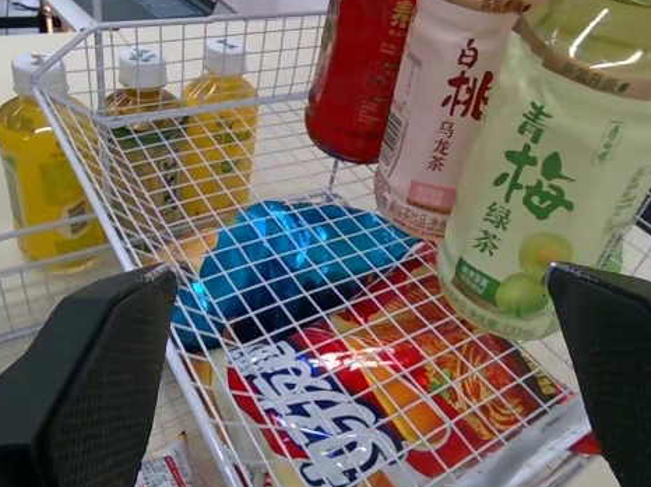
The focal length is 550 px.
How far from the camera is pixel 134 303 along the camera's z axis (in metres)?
0.081

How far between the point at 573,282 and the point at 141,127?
0.908ft

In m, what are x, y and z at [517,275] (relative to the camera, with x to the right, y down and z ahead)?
(0.070, 0.012, 0.201)

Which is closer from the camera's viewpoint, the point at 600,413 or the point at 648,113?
the point at 600,413

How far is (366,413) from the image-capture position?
0.249 metres

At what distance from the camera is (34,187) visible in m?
0.339

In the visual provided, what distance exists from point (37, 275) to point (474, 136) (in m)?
0.315

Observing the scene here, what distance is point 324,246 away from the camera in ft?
1.066

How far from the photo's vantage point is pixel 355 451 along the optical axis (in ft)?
0.776

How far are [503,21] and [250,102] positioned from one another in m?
0.172

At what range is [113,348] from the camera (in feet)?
0.237

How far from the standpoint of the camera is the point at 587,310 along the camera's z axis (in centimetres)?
9.1

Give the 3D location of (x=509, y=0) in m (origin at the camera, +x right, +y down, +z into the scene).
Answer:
(0.067, -0.089, 0.197)

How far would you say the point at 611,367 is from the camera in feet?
0.276

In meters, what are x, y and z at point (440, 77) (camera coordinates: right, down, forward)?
(0.046, -0.066, 0.217)

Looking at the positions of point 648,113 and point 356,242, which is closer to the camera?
point 648,113

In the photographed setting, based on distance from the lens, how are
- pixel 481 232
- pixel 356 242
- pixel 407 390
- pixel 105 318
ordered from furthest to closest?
pixel 356 242 → pixel 407 390 → pixel 481 232 → pixel 105 318

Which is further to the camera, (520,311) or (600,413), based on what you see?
(520,311)

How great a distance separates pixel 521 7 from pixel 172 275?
16.7 centimetres

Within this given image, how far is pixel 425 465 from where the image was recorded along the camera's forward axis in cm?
24.4

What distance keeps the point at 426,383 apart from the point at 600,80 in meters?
0.167

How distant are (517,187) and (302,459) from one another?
145 millimetres

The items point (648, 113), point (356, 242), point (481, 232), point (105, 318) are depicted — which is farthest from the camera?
point (356, 242)
